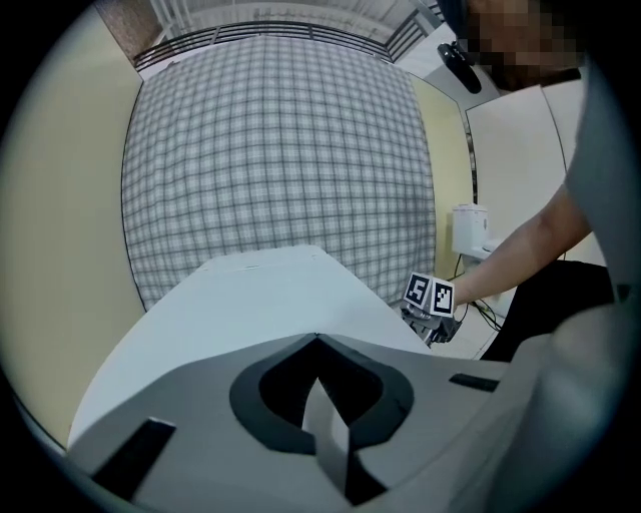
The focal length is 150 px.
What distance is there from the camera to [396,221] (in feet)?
2.514

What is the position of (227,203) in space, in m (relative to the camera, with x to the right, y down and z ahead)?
(-0.382, -0.203, 0.540)

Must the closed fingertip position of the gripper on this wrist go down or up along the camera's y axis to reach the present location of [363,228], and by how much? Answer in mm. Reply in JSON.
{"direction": "up", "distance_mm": 176}

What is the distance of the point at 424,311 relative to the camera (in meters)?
0.241

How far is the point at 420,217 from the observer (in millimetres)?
808

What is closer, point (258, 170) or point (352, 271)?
point (258, 170)

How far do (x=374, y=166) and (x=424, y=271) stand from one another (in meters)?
0.736

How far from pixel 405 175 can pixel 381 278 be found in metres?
0.592

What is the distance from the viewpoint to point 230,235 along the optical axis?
0.572m

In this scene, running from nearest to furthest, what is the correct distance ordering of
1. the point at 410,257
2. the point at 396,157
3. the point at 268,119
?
1. the point at 268,119
2. the point at 396,157
3. the point at 410,257

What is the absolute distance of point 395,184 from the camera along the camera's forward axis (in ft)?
2.362

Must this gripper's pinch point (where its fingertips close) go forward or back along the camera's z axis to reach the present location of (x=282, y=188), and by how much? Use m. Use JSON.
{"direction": "forward", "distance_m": 0.469}

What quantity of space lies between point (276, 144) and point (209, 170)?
300 mm

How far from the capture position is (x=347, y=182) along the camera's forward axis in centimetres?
65.1

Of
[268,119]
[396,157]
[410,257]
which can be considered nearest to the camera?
[268,119]

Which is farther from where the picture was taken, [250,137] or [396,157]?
[396,157]

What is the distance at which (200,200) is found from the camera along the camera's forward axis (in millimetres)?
511

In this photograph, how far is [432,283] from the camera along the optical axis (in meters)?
0.233

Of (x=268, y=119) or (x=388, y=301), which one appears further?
(x=388, y=301)

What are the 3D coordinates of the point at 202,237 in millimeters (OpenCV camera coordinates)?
(-511, -68, 548)

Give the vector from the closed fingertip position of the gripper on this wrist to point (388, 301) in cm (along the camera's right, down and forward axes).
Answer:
(39.5, 23.6, 74.6)

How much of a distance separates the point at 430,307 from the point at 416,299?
1.33 inches

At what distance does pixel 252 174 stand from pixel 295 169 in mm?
176

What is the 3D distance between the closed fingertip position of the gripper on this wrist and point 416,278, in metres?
0.247

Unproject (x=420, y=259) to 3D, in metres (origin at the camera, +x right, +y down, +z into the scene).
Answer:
(0.632, 0.033, 0.873)

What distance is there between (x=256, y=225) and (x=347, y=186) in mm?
434

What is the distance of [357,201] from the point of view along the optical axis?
0.685 metres
